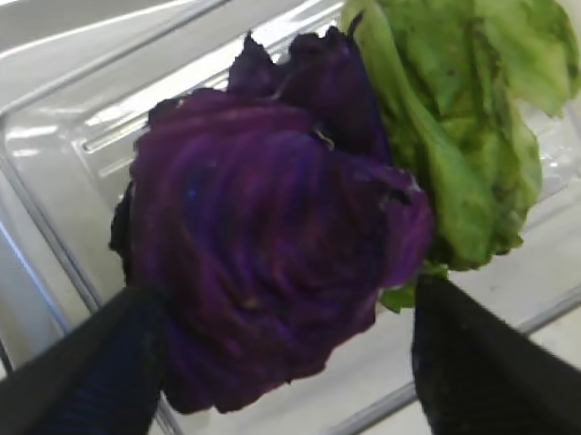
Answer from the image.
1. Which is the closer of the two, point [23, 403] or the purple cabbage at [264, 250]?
Point [23, 403]
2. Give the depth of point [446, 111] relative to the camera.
20.7 cm
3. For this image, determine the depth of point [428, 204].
19.6 cm
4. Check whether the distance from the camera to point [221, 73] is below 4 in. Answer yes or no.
No
